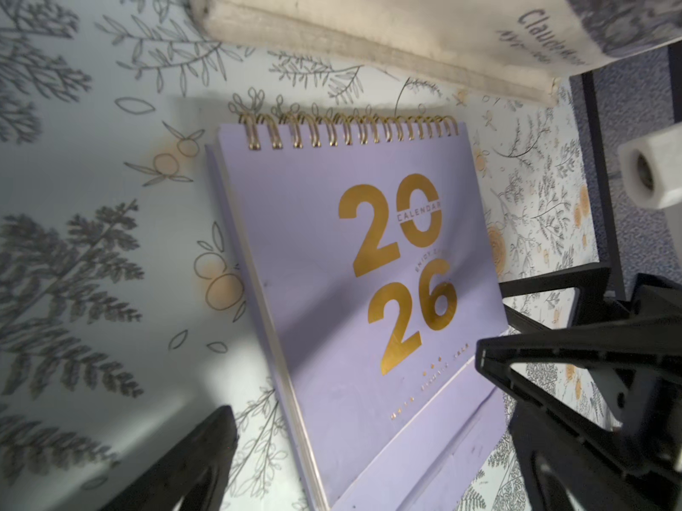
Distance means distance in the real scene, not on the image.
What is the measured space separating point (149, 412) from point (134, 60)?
104mm

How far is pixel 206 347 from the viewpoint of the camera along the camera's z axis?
0.106 metres

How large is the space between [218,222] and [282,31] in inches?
3.04

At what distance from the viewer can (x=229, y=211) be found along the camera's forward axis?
0.109m

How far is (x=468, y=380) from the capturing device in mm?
174

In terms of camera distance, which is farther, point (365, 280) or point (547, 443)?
point (365, 280)

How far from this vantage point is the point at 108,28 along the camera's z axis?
0.311 ft

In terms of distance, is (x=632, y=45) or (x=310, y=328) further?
(x=632, y=45)

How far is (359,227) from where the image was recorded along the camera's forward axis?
0.132m

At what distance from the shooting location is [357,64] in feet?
0.481

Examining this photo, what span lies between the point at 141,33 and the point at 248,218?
6.3cm

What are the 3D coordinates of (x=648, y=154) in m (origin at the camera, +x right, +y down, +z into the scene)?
(0.134, -0.041, 0.110)

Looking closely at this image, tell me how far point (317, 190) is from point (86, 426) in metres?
0.099

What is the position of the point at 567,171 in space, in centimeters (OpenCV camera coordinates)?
(28.2, -9.7, 32.6)

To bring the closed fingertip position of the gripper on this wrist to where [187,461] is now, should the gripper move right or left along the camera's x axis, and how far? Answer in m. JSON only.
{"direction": "left", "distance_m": 0.050}

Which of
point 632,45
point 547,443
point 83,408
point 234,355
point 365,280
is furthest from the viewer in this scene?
point 632,45

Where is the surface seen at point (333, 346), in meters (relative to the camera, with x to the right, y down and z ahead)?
(-0.003, 0.036, 0.123)

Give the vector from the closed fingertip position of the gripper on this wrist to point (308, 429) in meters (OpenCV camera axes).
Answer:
(-0.023, 0.014, 0.021)

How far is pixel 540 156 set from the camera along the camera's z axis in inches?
10.95

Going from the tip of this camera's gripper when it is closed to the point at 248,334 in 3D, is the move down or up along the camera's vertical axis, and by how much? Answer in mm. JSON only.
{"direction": "up", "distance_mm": 22}

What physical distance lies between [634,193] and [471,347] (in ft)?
0.377

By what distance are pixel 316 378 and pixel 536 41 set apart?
0.204 metres

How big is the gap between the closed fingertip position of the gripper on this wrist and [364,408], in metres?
0.039

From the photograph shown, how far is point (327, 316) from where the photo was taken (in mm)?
122

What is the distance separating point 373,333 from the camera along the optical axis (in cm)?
13.3

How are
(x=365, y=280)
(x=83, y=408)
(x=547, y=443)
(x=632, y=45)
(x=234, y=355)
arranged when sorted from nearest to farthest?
(x=547, y=443) → (x=83, y=408) → (x=234, y=355) → (x=365, y=280) → (x=632, y=45)

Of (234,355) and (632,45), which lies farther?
(632,45)
